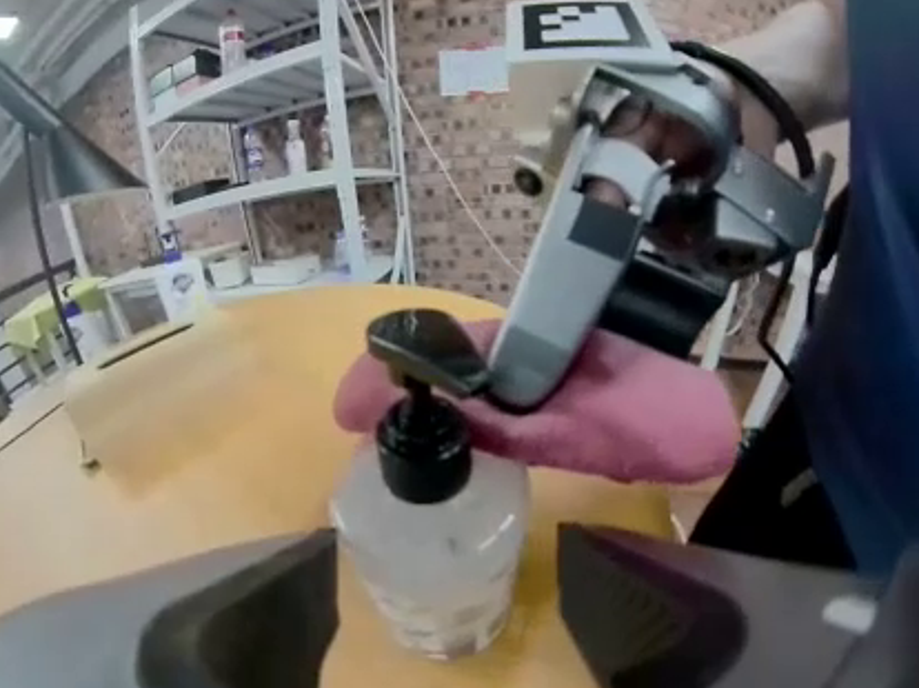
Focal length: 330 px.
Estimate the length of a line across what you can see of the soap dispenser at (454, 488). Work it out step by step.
Actual size ≈ 5.7 cm
Edge pixels: (348, 467), (527, 503)
Size in pixels = √((527 − 348)² + (503 − 467)²) = 183 px
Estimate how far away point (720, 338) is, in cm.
138.8
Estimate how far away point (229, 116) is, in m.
1.251
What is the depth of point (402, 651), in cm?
14.7
